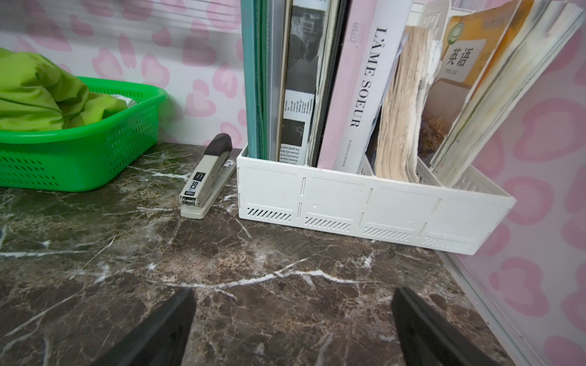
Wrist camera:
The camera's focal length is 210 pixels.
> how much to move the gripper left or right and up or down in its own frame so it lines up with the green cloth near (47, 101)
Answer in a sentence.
The in-plane displacement from the gripper axis to the green cloth near (47, 101) amounts to 27.5 cm left and 6.3 cm up.
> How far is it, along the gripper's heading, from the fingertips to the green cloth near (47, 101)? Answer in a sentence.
Depth-wise, along the approach, the green cloth near (47, 101) lies in front of the fingers by 17.8 cm.
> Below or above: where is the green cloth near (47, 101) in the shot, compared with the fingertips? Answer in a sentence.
In the shot, the green cloth near (47, 101) is above the fingertips.
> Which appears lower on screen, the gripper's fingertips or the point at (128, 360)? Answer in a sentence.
The point at (128, 360) is lower in the shot.
